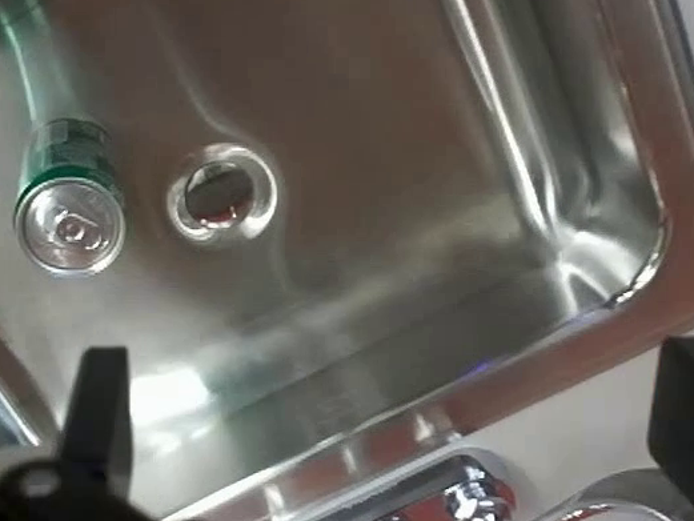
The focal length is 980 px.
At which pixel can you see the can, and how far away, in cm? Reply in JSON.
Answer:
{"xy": [71, 200], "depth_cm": 46.4}

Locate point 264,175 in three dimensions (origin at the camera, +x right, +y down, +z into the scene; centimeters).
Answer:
(-5.0, -5.1, 58.2)

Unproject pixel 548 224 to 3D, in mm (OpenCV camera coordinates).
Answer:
(119, -21, 615)

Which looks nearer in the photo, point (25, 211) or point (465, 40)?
point (25, 211)

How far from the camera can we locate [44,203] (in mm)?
461

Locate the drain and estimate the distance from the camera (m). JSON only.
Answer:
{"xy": [221, 191], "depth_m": 0.579}

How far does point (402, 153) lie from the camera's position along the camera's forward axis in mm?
594

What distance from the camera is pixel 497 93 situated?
0.58 meters

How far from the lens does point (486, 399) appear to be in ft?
1.93

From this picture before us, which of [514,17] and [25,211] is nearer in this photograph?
[25,211]

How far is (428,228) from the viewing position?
61.6 centimetres

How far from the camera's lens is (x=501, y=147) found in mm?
601

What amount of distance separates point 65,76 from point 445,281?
264 millimetres

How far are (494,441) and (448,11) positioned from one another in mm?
255

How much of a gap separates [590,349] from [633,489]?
102 mm

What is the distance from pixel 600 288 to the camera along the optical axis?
590mm

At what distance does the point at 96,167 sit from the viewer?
0.48 m

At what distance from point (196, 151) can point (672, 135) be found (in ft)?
0.83

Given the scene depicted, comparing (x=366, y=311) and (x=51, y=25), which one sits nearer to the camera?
(x=51, y=25)
